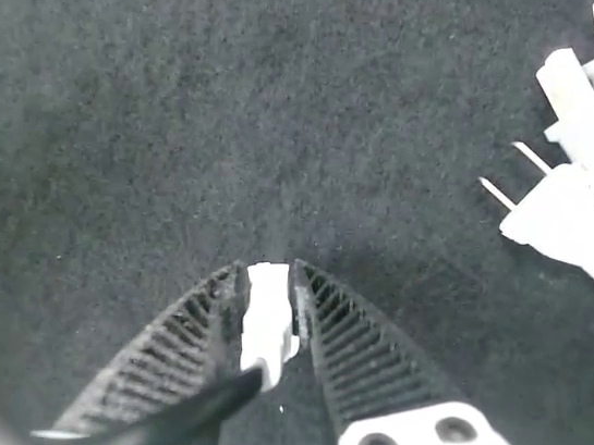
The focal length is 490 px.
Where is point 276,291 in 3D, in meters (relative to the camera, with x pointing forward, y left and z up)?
(0.123, 0.005, -0.017)

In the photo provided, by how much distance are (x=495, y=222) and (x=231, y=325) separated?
7.8 cm

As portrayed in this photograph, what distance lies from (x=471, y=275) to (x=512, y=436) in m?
0.047

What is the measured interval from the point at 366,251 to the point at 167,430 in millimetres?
77

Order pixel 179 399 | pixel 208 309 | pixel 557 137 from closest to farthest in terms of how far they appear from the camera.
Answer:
pixel 179 399
pixel 208 309
pixel 557 137

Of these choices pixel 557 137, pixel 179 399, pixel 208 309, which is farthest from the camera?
pixel 557 137

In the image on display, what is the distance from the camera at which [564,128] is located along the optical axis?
0.124 meters

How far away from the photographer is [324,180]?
0.138m

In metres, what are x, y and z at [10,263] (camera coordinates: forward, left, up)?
(0.144, 0.083, -0.012)

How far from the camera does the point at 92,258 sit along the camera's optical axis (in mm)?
143

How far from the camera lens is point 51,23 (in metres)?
0.137

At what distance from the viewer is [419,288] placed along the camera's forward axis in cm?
14.0

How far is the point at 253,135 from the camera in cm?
13.8

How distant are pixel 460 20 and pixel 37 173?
0.125 metres

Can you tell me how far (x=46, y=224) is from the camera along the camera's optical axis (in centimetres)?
14.3

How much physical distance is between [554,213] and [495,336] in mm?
37

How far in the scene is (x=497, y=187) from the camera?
0.136 m

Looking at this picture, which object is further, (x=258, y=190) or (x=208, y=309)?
(x=258, y=190)

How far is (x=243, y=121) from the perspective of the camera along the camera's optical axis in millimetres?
137

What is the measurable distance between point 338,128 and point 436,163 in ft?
0.094

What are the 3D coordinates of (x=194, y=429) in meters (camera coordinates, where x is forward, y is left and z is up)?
(0.081, 0.016, -0.033)
